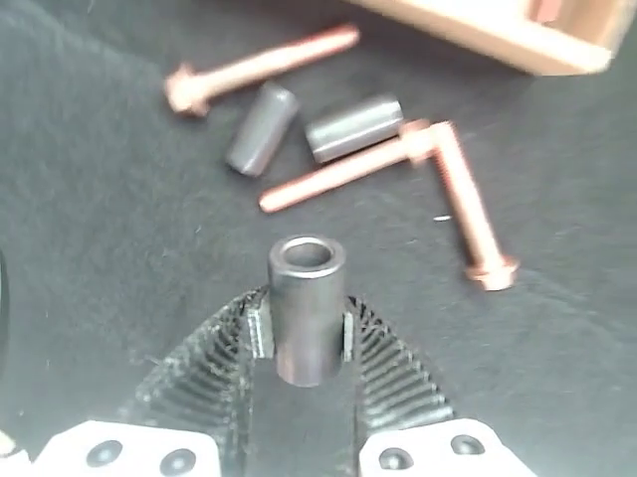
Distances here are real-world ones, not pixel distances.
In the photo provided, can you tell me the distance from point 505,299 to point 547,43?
0.12 metres

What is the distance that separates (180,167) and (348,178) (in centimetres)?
7.4

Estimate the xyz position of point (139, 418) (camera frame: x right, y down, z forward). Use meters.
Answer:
(-0.032, 0.034, 0.082)

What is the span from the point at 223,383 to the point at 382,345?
0.123 ft

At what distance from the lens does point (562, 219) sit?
20.1 centimetres

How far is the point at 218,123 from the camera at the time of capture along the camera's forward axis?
0.634 feet

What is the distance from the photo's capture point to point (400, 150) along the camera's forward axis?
18.3 cm

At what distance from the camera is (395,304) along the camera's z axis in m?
0.22

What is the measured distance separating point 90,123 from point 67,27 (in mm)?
38

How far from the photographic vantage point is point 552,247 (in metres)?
0.21

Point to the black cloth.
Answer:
[120, 229]

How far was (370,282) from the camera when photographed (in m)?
0.21

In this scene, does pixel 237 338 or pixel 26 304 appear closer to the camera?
pixel 237 338

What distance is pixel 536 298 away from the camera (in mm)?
214

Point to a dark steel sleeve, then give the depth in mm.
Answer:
(307,283), 111 mm

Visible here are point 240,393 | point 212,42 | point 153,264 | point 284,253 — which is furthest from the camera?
point 153,264

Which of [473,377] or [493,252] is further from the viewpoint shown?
[473,377]

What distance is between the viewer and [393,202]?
20.1cm

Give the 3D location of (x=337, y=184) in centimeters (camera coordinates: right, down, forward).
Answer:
(1.0, -2.0, 19.2)
